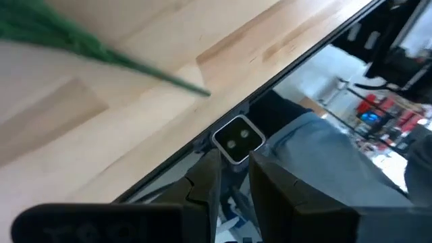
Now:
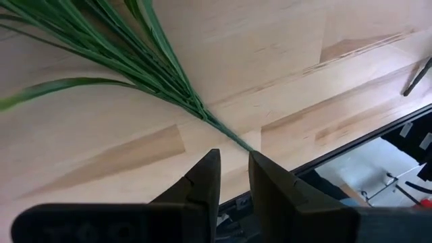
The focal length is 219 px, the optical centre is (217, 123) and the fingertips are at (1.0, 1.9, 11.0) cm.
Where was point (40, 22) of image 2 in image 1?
out of view
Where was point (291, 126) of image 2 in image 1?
[232, 49]
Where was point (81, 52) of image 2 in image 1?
out of view
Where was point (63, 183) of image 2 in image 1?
out of view
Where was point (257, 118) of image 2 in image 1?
[188, 47]
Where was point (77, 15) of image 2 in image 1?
out of view
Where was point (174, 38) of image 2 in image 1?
out of view
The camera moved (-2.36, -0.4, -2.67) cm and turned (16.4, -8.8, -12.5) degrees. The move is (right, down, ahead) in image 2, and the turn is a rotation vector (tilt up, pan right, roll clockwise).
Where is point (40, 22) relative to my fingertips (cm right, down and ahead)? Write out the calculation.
Match in image 1: out of view, so can't triangulate
Estimated depth: about 9.0 cm
Right of the camera = (x - centre x) * depth / focal length = (40 - 217) * 9.0 / 219 = -7.3 cm
Down from the camera = (y - centre y) * depth / focal length = (22 - 123) * 9.0 / 219 = -4.2 cm
From the fingertips = (right, down, depth) - fingertips = (-7.3, -4.2, 9.0) - (1.0, 1.9, 11.0) = (-8.3, -6.1, -2.0) cm
Would the fingertips close on that exact spot? no
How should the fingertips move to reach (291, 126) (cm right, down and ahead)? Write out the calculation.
Match in image 1: (232, 49)
Lens distortion: small
With the camera's turn undone = (232, 49) rotated by (-16.4, 8.8, 12.5) degrees = (273, 121)
Parallax in x = 273 - 291 = -18 px
Pixels from centre = 273 - 217 = 56 px
Depth = (focal length * move right - pixels from centre * move ahead) / parallax = (219 * (-2.36) - 56 * (-2.67)) / (-18) = (-516.84 - (-149.52)) / (-18) = -367.32 / (-18) = 20.4 cm
Right of the camera = (x - centre x) * depth / focal length = (291 - 217) * 20.4 / 219 = 6.9 cm
Down from the camera = (y - centre y) * depth / focal length = (126 - 123) * 20.4 / 219 = 0.3 cm
From the fingertips = (right, down, depth) - fingertips = (6.9, 0.3, 20.4) - (1.0, 1.9, 11.0) = (5.9, -1.6, 9.4) cm
Would the fingertips close on that exact spot? no
